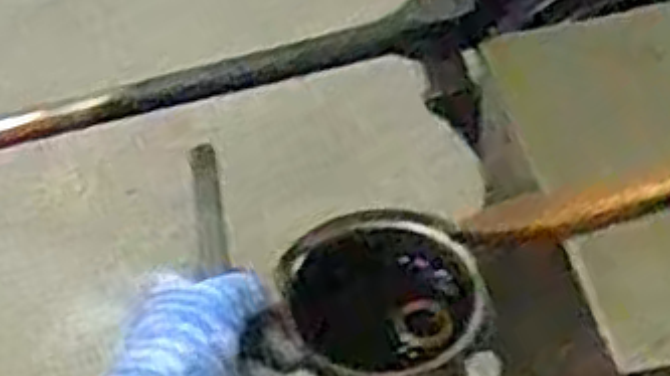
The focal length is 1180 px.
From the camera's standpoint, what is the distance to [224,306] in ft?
1.872

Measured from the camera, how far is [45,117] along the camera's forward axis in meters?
0.629

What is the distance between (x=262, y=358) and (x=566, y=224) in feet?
0.882

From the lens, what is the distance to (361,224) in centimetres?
74.4

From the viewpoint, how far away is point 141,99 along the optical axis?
2.068ft

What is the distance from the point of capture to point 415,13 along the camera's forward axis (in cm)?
61.9

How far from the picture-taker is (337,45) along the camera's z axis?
62.8 centimetres

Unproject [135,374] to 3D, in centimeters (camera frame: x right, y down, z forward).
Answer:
(-8.8, 8.3, 53.0)

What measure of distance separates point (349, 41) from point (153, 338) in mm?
191

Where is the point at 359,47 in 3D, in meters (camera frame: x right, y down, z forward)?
(0.013, -0.075, 0.626)

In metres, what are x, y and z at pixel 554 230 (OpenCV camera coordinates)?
(0.073, 0.014, 0.397)

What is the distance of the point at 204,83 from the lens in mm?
619

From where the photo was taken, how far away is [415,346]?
2.357 feet

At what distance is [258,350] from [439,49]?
18.8cm

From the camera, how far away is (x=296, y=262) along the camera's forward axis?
732 millimetres
